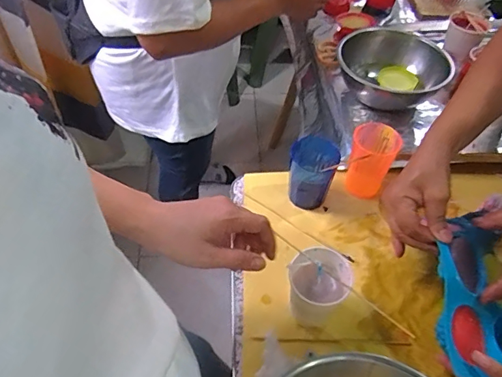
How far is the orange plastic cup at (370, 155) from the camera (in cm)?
72.8
